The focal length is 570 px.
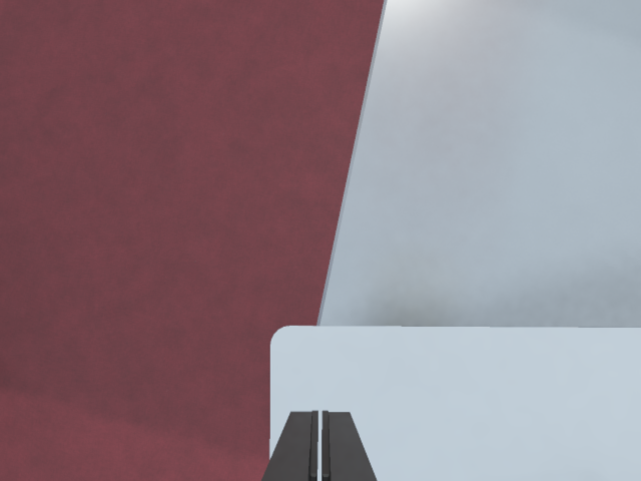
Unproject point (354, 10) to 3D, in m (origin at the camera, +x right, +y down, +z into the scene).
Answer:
(0.075, -0.516, 1.280)

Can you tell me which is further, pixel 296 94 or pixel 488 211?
pixel 296 94

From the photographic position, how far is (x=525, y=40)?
0.286 m

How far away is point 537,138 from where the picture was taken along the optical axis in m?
0.281

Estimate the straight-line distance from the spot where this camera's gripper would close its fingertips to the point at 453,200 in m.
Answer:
0.170

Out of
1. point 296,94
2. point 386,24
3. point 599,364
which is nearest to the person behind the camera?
point 599,364

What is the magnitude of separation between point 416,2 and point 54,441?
1341mm

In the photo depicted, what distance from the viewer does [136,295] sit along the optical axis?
1.305 meters

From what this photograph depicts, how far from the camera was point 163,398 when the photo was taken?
1.275 m

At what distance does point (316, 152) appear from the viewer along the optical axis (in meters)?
1.267

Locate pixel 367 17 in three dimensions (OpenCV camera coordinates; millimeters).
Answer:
(104, -498, 1274)

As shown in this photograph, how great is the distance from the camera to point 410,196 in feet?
0.948

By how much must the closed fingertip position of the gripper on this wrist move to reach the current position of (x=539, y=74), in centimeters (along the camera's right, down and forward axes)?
(10.9, -12.8, 14.1)

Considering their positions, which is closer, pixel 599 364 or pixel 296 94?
pixel 599 364

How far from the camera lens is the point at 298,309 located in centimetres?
124.4

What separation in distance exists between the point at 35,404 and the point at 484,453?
1.313 m

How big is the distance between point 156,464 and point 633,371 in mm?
1204

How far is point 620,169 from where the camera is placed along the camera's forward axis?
0.900 feet

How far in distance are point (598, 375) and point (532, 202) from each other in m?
0.087

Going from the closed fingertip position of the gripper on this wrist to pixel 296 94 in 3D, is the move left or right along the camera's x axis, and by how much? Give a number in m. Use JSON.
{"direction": "left", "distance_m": 0.053}

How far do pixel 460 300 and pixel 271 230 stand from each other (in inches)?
39.54

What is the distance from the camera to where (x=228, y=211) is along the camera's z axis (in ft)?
4.223

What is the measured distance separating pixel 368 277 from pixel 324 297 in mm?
25

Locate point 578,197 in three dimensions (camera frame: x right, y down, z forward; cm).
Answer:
(12.5, -2.1, 27.6)

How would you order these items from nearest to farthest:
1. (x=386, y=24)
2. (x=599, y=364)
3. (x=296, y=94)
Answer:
(x=599, y=364)
(x=386, y=24)
(x=296, y=94)

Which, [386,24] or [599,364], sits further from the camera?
[386,24]
